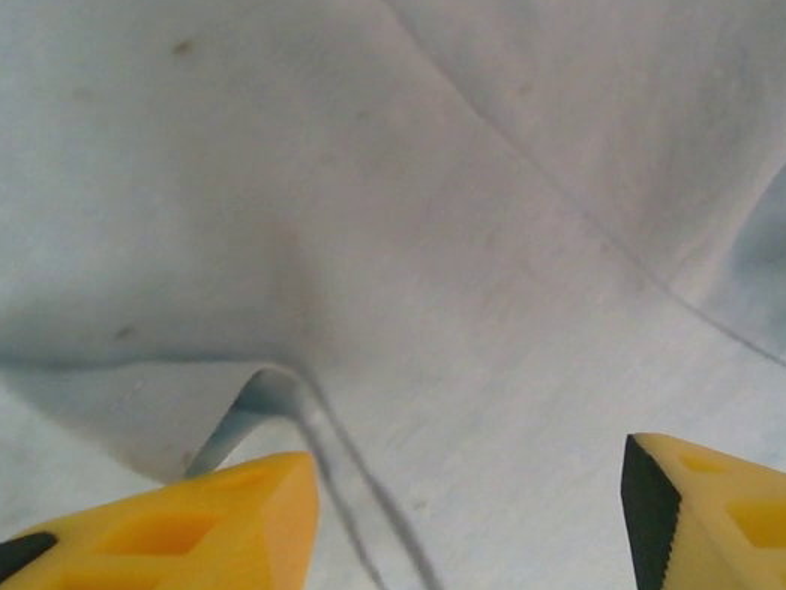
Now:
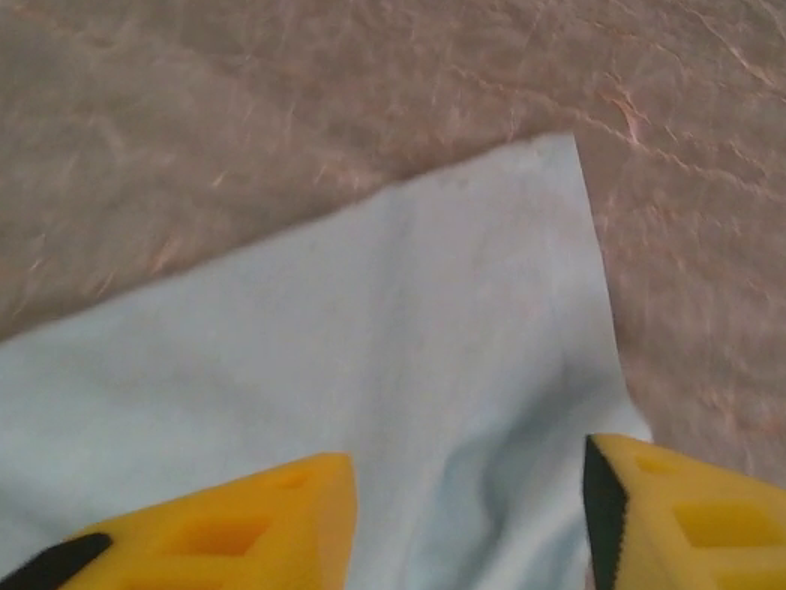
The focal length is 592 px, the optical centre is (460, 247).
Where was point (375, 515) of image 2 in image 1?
[529, 340]
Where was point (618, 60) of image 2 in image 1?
out of view
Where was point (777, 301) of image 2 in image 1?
out of view
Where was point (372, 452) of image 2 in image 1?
[559, 248]
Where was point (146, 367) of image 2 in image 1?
out of view
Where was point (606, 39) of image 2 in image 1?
out of view
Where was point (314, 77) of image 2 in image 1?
out of view
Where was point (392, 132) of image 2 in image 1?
out of view
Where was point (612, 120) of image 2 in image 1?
out of view
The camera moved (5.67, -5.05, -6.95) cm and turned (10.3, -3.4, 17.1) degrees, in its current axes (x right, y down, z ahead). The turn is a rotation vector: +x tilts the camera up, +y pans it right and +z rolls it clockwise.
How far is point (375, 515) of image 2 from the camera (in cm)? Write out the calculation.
Same point in image 1: (529, 340)
Lens distortion: small
Corrected for the turn = (529, 340) rotated by (-10.3, 3.4, -17.1) degrees = (610, 422)
Parallax in x = 610 - 375 = 235 px
Pixels from centre = 610 - 460 = 150 px
Depth = (focal length × move right - pixels from centre × move ahead) / parallax = (592 × 5.67 - 150 × (-6.95)) / 235 = (3356.64 - (-1042.5)) / 235 = 4399.14 / 235 = 18.7 cm
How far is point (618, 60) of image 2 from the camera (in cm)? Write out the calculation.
Same point in image 1: out of view, so can't triangulate
Estimated depth ≈ 20.4 cm
